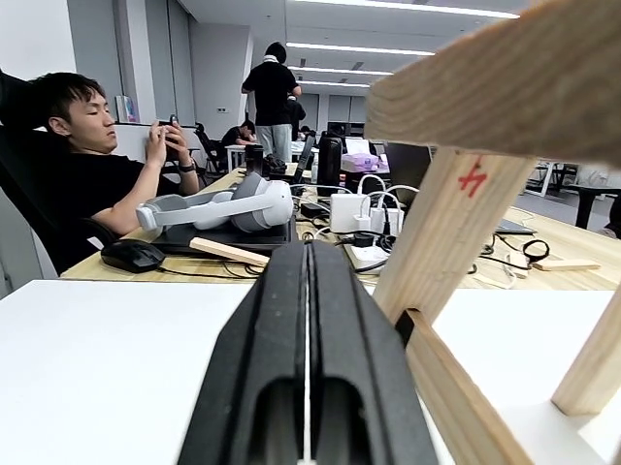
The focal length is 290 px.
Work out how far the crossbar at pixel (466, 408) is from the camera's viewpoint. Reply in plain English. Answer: In camera coordinates, the crossbar at pixel (466, 408) has a depth of 13.6 centimeters.
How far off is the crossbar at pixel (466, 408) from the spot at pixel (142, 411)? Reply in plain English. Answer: From the spot at pixel (142, 411) to the crossbar at pixel (466, 408) it is 23.0 centimeters.
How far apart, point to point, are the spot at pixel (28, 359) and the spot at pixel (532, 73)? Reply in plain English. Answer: The real-world distance between the spot at pixel (28, 359) and the spot at pixel (532, 73) is approximately 40.1 centimeters.
